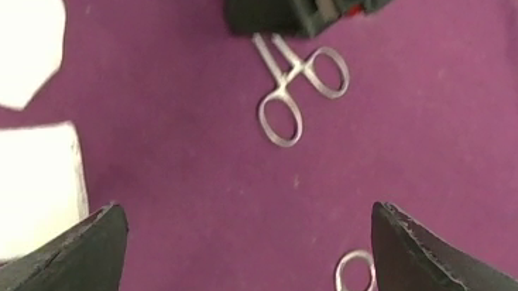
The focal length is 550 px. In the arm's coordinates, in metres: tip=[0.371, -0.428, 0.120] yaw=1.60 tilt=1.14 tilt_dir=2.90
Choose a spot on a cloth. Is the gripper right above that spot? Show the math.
Cloth: pixel (455, 110)
Going straight down, the gripper lands at: (133, 225)
Error right in the picture ≈ 0.211 m
Error up in the picture ≈ 0.079 m
Picture right, in the arm's axes = (cos(yaw), sin(yaw)) = (cos(1.60), sin(1.60)) = (-0.029, 1.000)
Picture up, in the arm's axes = (-sin(yaw), cos(yaw)) = (-1.000, -0.029)
Move = error right · picture right + error up · picture up = 0.211 · (-0.029, 1.000) + 0.079 · (-1.000, -0.029) = (-0.085, 0.209) m
Goal = tip + move = (0.371, -0.428) + (-0.085, 0.209) = (0.286, -0.219) m
Length of the move = √((-0.085)² + 0.209²) = 0.226 m
Lined up (within 0.02 m)? 0.226 ≥ 0.02, so no
